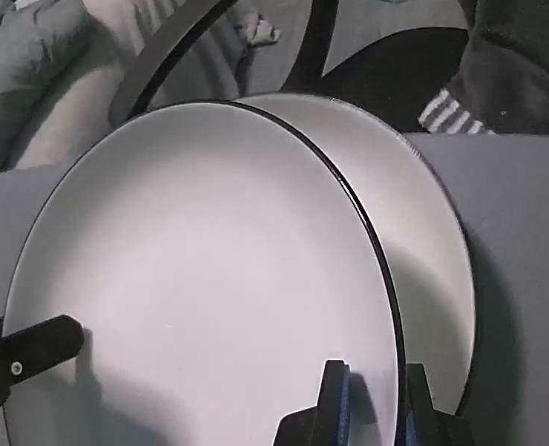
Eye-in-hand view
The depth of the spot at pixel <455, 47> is 0.431m.
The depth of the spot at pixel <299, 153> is 0.127m.
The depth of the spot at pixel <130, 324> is 0.168m.
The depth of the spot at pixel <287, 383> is 0.131m.
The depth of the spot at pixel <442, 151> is 0.185m.
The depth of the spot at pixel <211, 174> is 0.155m.
